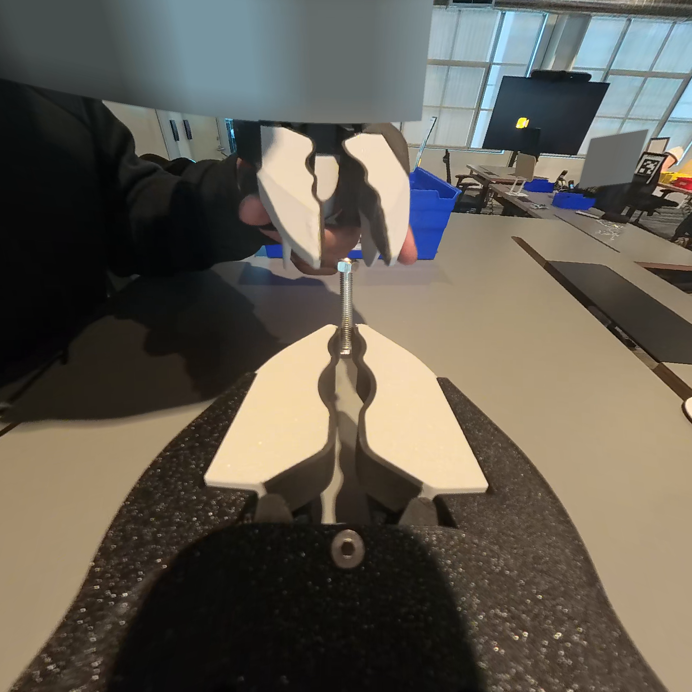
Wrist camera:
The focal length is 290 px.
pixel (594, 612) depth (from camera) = 45 mm
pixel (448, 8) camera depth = 4572 mm
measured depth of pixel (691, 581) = 152 mm
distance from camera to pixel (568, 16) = 4376 mm
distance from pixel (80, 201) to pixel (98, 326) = 117 mm
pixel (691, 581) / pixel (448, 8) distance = 7159 mm
